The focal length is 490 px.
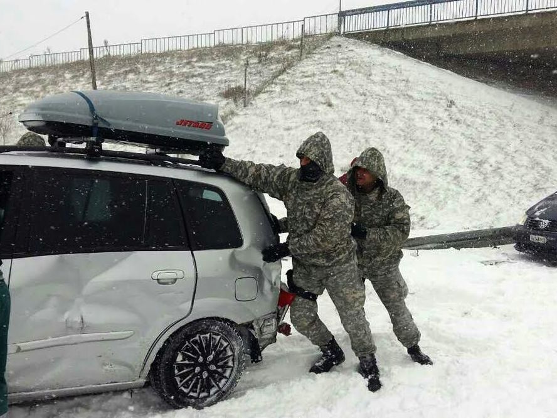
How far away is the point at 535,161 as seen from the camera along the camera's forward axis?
1361 cm

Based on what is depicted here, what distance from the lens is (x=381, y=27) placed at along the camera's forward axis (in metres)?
21.6

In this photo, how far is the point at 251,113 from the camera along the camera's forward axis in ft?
59.5

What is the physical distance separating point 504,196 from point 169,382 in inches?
443

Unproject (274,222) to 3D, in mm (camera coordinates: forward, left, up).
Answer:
(3822, 31, -105)

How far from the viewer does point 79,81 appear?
25968mm

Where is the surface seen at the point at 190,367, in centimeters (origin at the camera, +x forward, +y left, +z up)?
(326, 58, -104)

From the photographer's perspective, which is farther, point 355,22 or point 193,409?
point 355,22

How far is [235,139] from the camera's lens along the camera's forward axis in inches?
668

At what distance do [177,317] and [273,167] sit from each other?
4.39ft

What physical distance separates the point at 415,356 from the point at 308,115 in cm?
1384

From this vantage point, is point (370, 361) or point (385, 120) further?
point (385, 120)

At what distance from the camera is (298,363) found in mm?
4107

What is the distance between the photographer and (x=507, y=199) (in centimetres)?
1220

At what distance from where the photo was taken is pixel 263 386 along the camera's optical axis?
3.65 meters

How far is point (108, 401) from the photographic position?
3366 mm

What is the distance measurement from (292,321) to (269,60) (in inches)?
803

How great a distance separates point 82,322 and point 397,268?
2.50 metres

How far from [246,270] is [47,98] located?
69.1 inches

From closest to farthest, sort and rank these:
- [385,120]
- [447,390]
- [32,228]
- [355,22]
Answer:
[32,228], [447,390], [385,120], [355,22]

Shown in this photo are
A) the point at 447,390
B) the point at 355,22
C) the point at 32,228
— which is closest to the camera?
the point at 32,228

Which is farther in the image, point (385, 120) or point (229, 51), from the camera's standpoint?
point (229, 51)

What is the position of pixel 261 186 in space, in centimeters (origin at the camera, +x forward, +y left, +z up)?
(369, 12, 17)
